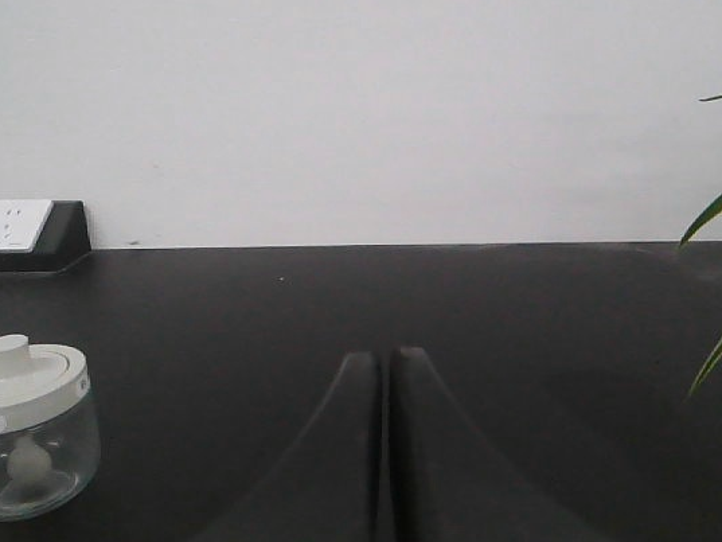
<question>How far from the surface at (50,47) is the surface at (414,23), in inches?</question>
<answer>Roughly 17.7 inches.</answer>
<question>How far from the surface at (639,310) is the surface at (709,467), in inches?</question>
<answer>Roughly 10.1 inches.</answer>
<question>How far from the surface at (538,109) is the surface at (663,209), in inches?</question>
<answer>Roughly 8.6 inches.</answer>
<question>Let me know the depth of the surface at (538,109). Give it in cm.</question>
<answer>82.4 centimeters, roughly.</answer>
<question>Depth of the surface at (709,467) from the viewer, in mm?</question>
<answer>Close to 436 millimeters.</answer>
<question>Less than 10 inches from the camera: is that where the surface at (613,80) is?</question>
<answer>no</answer>
